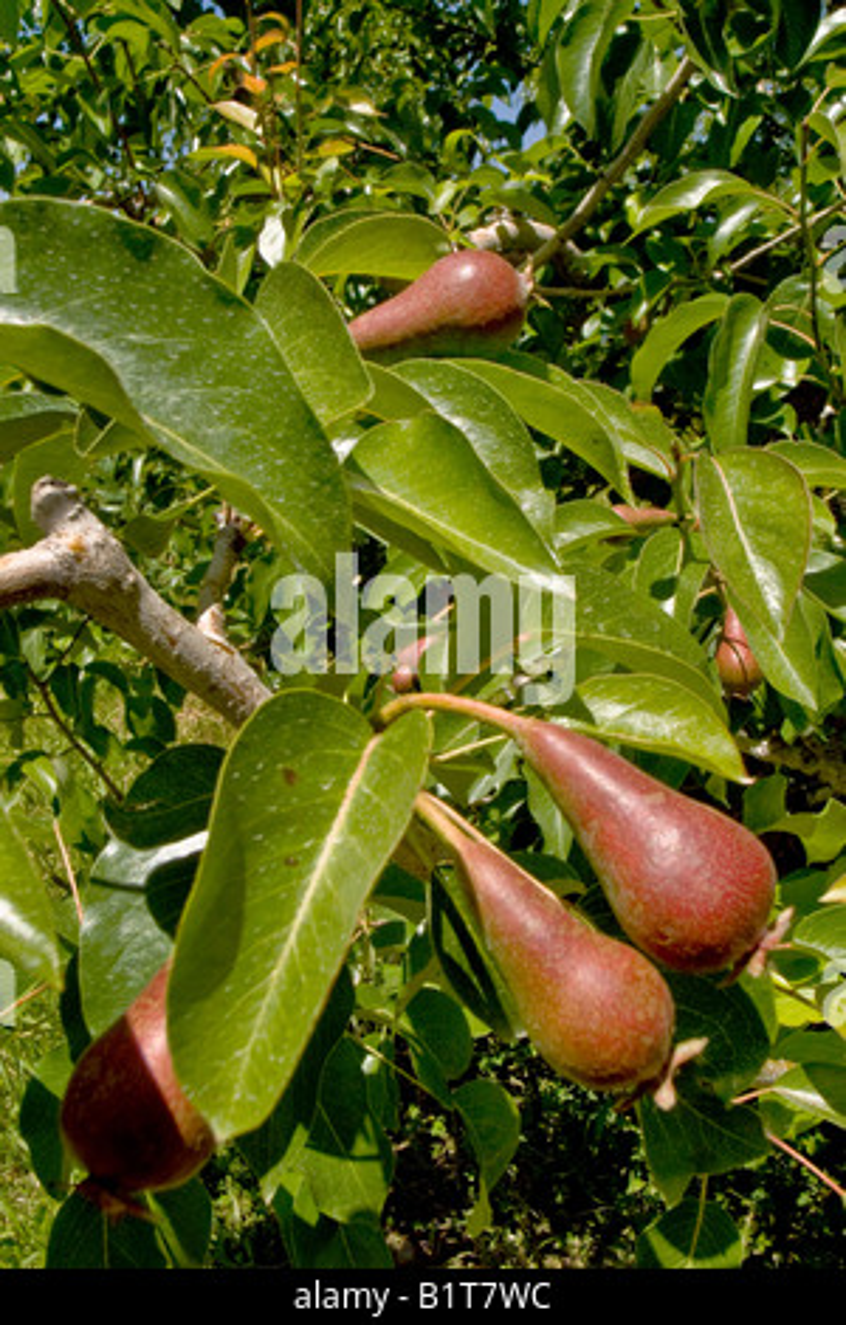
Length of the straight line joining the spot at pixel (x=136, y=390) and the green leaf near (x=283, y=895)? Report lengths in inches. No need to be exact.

4 in

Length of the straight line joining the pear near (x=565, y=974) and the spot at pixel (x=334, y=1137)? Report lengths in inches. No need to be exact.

7 in

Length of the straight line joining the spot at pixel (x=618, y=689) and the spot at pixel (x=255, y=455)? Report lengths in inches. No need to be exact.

5 in

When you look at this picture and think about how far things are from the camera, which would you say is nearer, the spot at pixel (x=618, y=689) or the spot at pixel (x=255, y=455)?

the spot at pixel (x=255, y=455)

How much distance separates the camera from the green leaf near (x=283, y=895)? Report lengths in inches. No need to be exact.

13 in

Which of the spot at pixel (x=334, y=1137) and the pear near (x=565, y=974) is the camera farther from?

the spot at pixel (x=334, y=1137)

